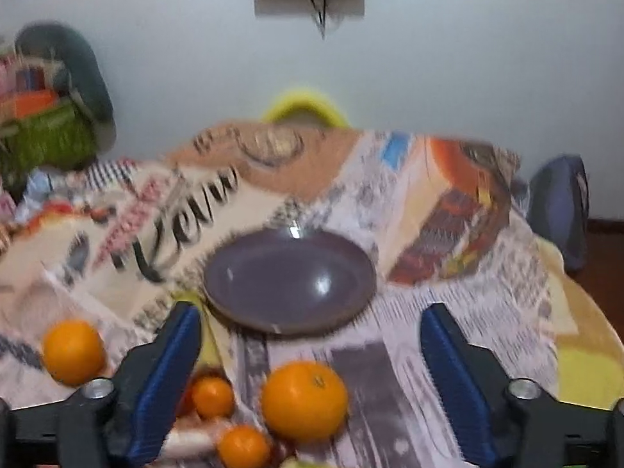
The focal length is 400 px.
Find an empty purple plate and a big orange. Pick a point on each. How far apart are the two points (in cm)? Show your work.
Empty purple plate: at (289, 282), depth ≈ 43.8 cm
Big orange: at (305, 401), depth ≈ 25.4 cm
Offset across the image ≈ 5.6 cm
Depth offset = 43.8 − 25.4 = 18.4 cm
Total distance = √(offset across the image² + depth offset²) = √(5.6² + 18.4²) = 19.2 cm
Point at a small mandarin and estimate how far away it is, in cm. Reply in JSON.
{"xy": [243, 450], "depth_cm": 22.9}
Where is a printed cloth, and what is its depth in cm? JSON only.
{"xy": [468, 237], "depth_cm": 51.7}
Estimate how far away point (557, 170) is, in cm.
130.1
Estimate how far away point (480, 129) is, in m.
1.436
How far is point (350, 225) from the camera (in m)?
0.555
